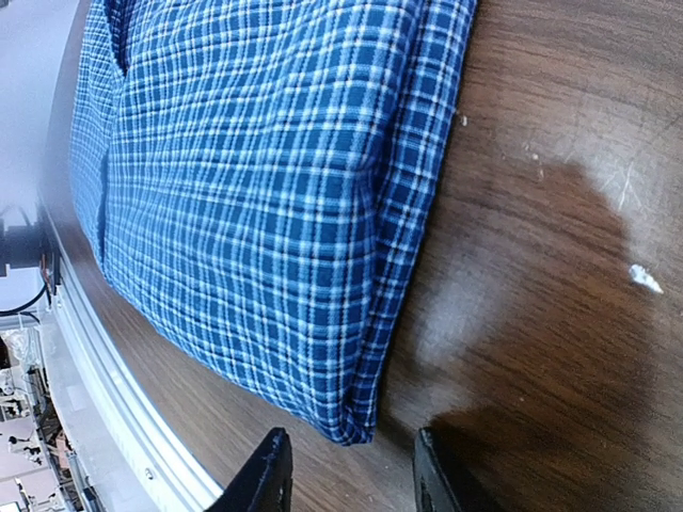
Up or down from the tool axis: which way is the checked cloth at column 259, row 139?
up
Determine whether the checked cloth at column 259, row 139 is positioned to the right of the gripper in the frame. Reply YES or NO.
NO.
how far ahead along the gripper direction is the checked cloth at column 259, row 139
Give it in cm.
2.5
